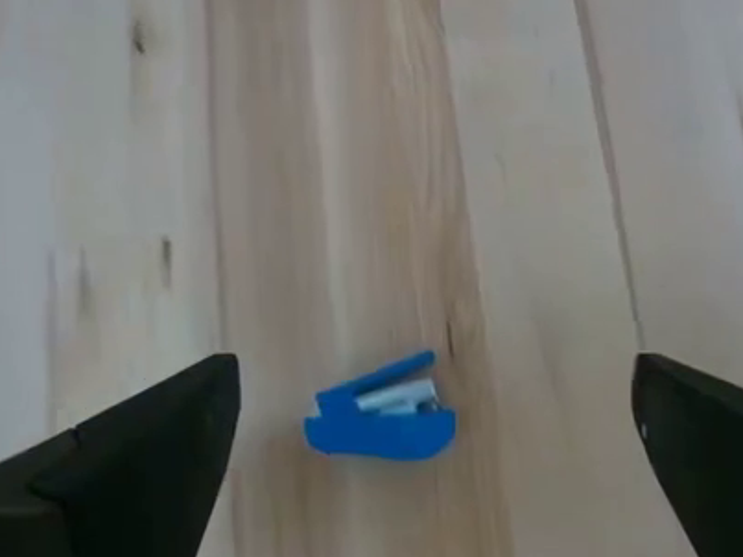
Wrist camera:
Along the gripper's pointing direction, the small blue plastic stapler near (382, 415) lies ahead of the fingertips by 0.038 m.
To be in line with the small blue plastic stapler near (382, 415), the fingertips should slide 0.011 m to the left.
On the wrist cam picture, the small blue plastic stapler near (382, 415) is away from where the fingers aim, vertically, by 0.033 m down.
